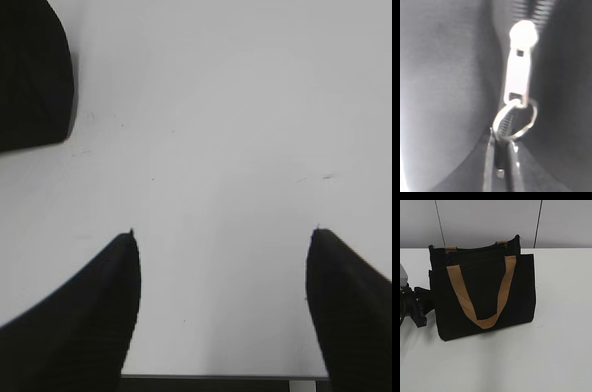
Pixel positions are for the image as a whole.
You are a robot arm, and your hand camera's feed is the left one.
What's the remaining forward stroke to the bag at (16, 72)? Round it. Approximately 28 centimetres
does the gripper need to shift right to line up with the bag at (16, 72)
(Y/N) N
